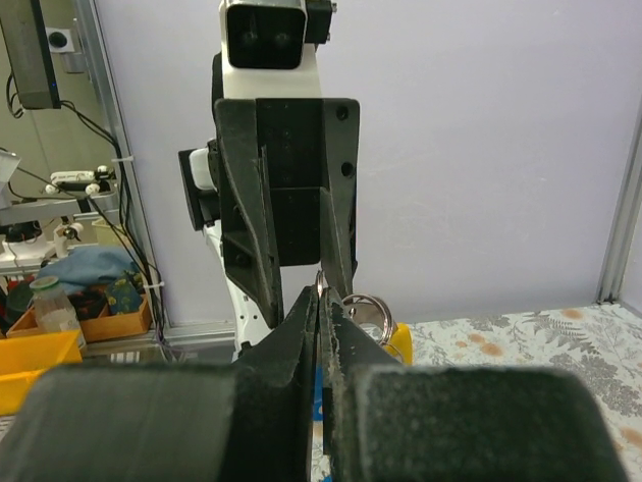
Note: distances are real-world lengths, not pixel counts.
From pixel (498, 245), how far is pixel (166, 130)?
Approximately 71.8 cm.
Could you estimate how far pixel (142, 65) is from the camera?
Depth: 69.1 cm.
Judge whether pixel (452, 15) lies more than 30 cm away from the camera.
Yes.
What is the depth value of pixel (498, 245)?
It's about 86.8 cm away.
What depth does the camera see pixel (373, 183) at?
About 79.9 cm from the camera.
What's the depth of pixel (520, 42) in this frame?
About 72.0 cm.
